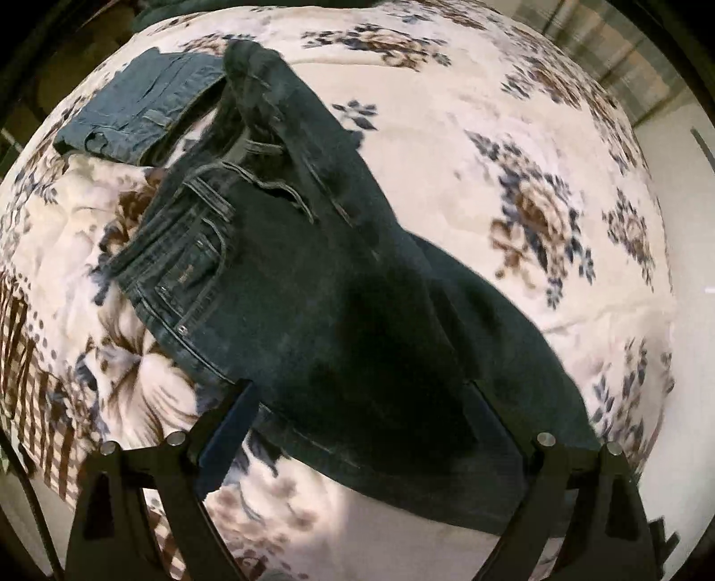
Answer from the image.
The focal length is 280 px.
> Give me the range from the camera to the floral blanket seen at (527, 148).
30.7cm
> Camera distance of the point at (460, 325)?
21.3cm
> Guess how far the point at (156, 302) is from the lens.
18.5cm
> The floral blanket seen at (527, 148) from the point at (354, 382), distance?
40.2cm
> The point at (402, 115) or the point at (360, 266): which one is farther away from the camera?
The point at (402, 115)
> Say how far the point at (360, 266) is from the point at (519, 181).
25.0cm
> Give an estimate of the distance between the point at (402, 115) and the point at (156, 302).
33.0cm
> Would you say the point at (519, 181) is behind the point at (354, 382), depth-wise, from the camera's view?
Yes
